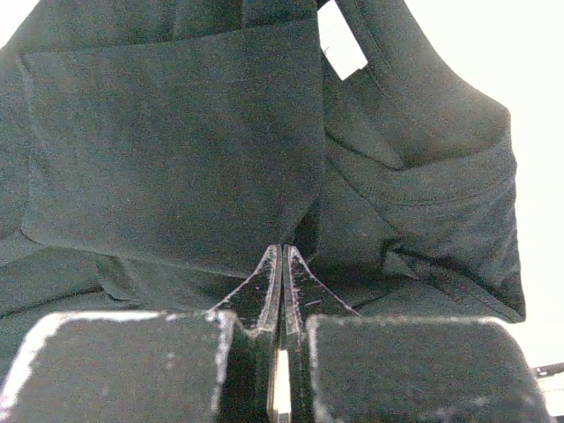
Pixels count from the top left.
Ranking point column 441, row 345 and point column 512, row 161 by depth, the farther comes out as point column 512, row 161.
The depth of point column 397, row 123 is 174mm.
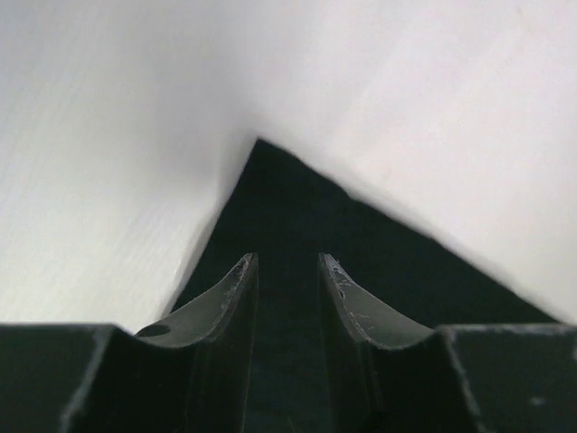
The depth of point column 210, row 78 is 161mm.
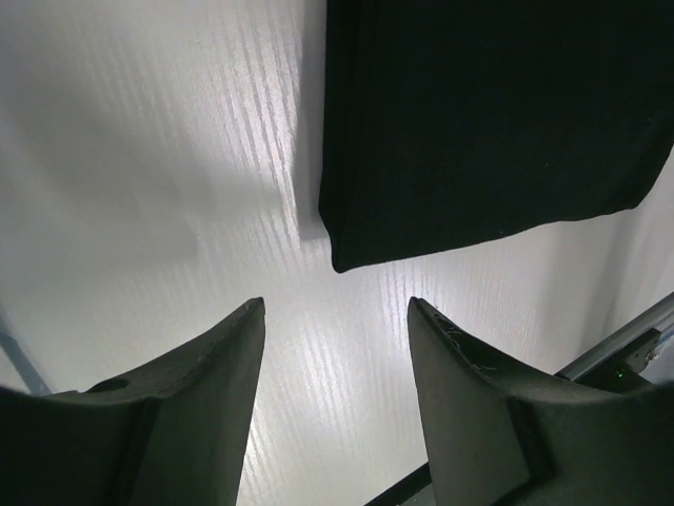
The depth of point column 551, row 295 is 328mm.
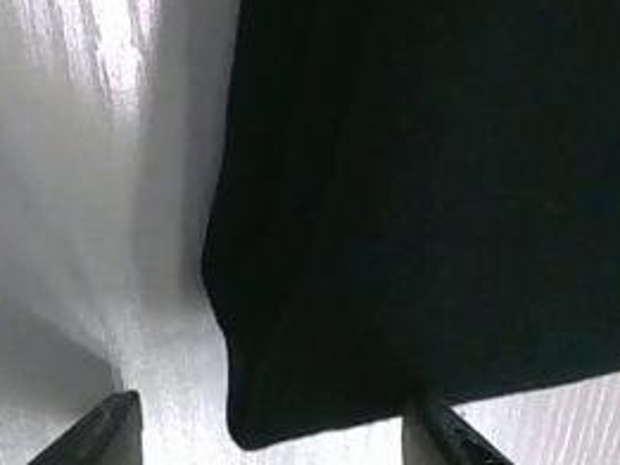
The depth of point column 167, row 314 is 136mm.
